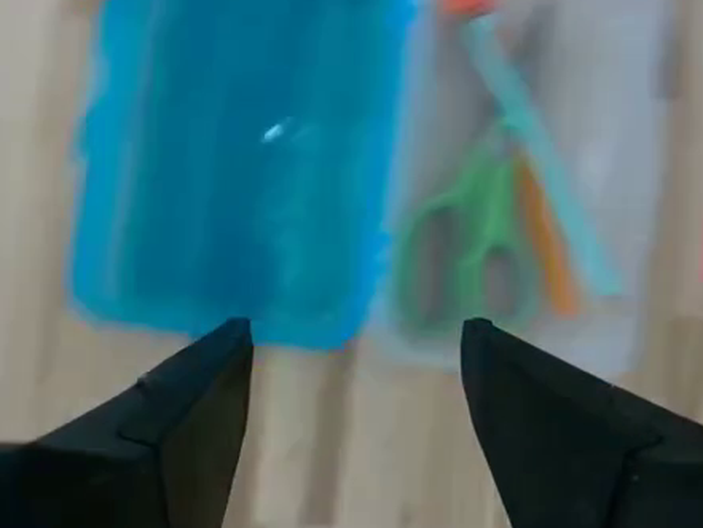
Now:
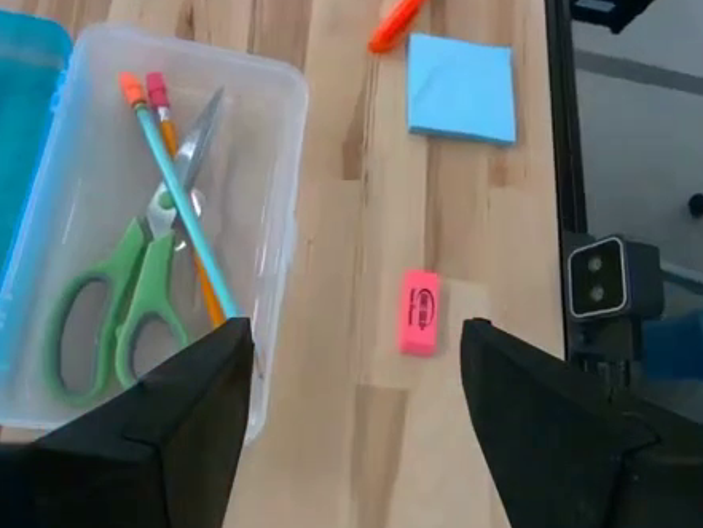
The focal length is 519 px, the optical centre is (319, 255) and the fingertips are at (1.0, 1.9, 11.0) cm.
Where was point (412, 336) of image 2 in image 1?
out of view
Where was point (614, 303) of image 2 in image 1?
out of view
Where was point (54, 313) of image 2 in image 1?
[406, 247]
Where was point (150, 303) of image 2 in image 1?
[496, 236]
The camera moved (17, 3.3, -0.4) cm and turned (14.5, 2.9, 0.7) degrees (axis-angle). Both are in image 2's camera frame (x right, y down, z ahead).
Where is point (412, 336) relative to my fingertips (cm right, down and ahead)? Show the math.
In image 1: out of view, so can't triangulate
Depth ≈ 30.3 cm
Right of the camera = (x - centre x) × depth / focal length = (412 - 319) × 30.3 / 519 = 5.4 cm
Down from the camera = (y - centre y) × depth / focal length = (336 - 255) × 30.3 / 519 = 4.7 cm
Offset = (right, down, depth) - fingertips = (5.4, 4.7, 30.3) - (1.0, 1.9, 11.0) = (4.4, 2.8, 19.3) cm
Between the fingers? no
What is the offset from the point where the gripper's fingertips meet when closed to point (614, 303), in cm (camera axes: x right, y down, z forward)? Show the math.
In image 1: out of view, so can't triangulate
Depth ≈ 29.1 cm
Right of the camera ≈ 16.7 cm
Down from the camera ≈ 2.8 cm
Offset = (right, down, depth) - fingertips = (16.7, 2.8, 29.1) - (1.0, 1.9, 11.0) = (15.7, 0.9, 18.1) cm
Between the fingers? no
